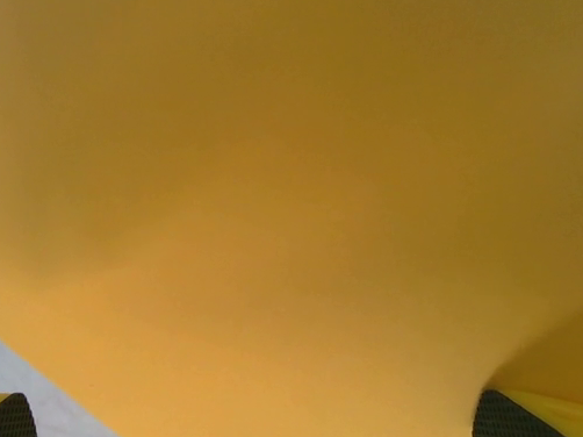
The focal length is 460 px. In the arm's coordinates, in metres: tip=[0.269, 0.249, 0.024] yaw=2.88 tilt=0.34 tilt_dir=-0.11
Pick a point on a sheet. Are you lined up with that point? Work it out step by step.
Sheet: pixel (264, 229)
Where the gripper would land: (275, 363)
Offset right in the image ≈ -0.003 m
Offset up in the image ≈ 0.034 m
Image right, in the arm's axes = (cos(yaw), sin(yaw)) = (cos(2.88), sin(2.88)) = (-0.966, 0.259)
Image up, in the arm's axes = (-sin(yaw), cos(yaw)) = (-0.259, -0.966)
Move = offset right · image right + offset up · image up = -0.003 · (-0.966, 0.259) + 0.034 · (-0.259, -0.966) = (-0.006, -0.034) m
Target = tip + move = (0.269, 0.249) + (-0.006, -0.034) = (0.263, 0.215) m
Length of the move = √((-0.006)² + (-0.034)²) = 0.035 m
Lined up (within 0.02 m)? 0.035 ≥ 0.02, so no
